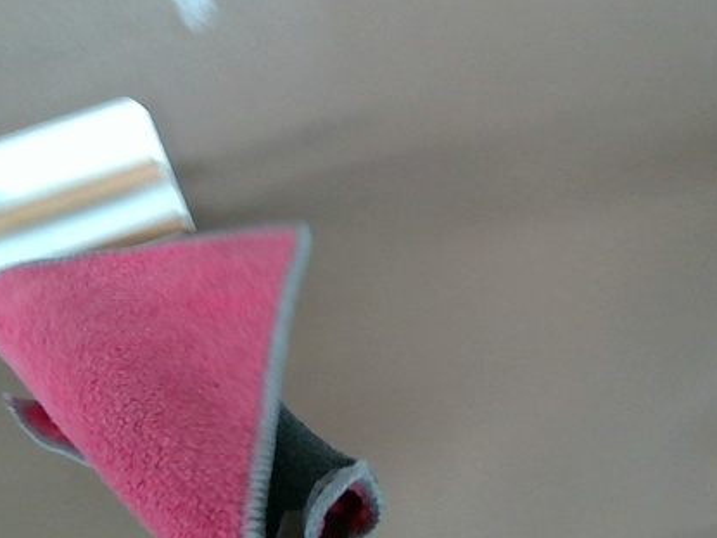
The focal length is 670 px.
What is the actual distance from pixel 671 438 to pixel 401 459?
0.318 m

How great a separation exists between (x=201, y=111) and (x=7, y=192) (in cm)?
14.8

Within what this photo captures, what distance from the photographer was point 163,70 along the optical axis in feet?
1.586

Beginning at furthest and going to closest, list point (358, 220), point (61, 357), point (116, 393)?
point (358, 220), point (61, 357), point (116, 393)

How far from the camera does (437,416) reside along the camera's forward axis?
0.631 metres

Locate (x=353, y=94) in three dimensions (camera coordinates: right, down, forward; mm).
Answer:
(-4, -136, 527)

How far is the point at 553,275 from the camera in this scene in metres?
0.626

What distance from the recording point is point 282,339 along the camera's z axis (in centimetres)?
21.2

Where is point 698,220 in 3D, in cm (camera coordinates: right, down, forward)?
(33.4, -4.7, 65.7)

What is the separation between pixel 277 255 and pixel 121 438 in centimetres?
9.2

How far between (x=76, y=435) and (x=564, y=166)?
0.498 metres

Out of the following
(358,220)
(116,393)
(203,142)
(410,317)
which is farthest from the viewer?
(410,317)

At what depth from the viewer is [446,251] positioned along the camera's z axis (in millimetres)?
587

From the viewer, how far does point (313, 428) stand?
1.954ft

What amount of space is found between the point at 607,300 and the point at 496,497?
0.230 metres

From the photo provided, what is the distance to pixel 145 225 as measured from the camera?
50.2 cm

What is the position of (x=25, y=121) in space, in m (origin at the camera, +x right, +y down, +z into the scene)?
(-0.232, -0.102, 0.467)

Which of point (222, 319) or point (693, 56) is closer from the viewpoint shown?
point (222, 319)

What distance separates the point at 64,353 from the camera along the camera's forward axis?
0.224 meters

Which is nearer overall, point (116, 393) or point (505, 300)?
point (116, 393)

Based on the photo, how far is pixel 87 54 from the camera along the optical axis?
0.467 m

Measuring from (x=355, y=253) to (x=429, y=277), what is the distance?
7.3 centimetres

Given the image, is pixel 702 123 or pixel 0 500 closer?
pixel 0 500
